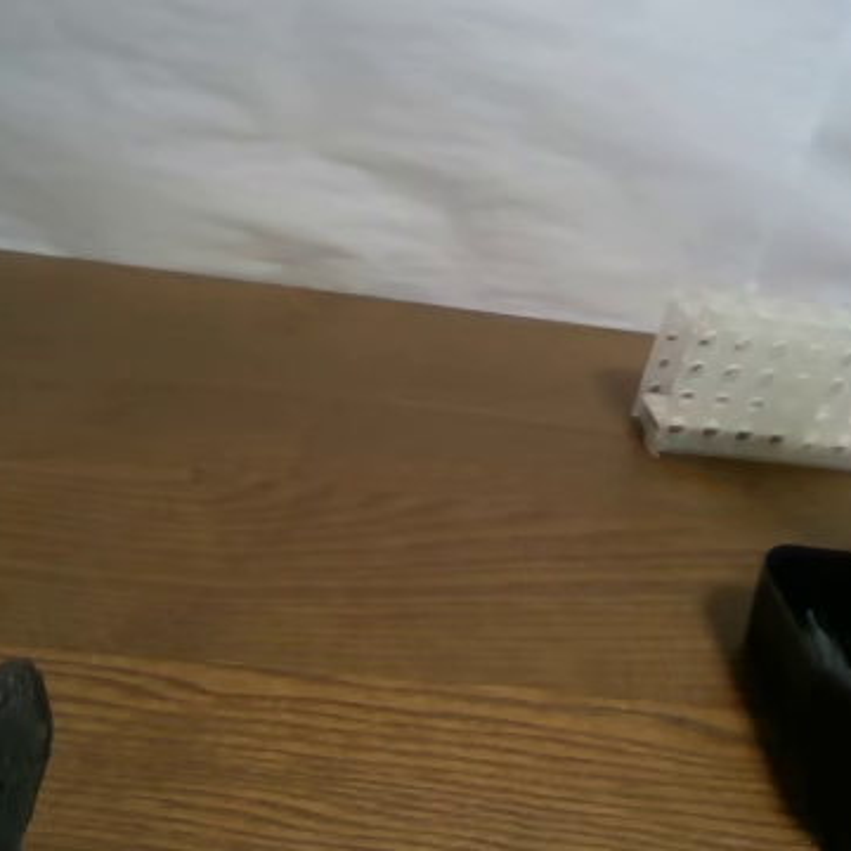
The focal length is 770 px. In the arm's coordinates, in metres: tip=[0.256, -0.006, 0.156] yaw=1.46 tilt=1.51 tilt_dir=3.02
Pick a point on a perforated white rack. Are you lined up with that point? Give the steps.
Perforated white rack: pixel (788, 381)
Spot straight below the gripper: below the picture
Error right in the picture ≈ 0.217 m
Error up in the picture ≈ 0.362 m
Picture right, in the arm's axes = (cos(yaw), sin(yaw)) = (cos(1.46), sin(1.46)) = (0.111, 0.994)
Picture up, in the arm's axes = (-sin(yaw), cos(yaw)) = (-0.994, 0.111)
Move = error right · picture right + error up · picture up = 0.217 · (0.111, 0.994) + 0.362 · (-0.994, 0.111) = (-0.336, 0.256) m
New position = tip + move = (0.256, -0.006) + (-0.336, 0.256) = (-0.080, 0.250) m
Distance to move = √((-0.336)² + 0.256²) = 0.422 m
Lined up (within 0.02 m)? 0.422 ≥ 0.02, so no
